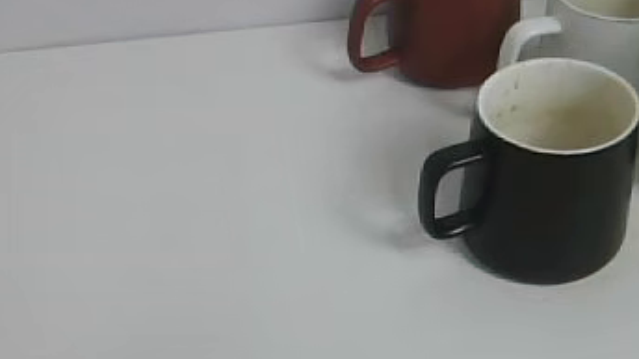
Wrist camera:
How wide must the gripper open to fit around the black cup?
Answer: 4.0 inches
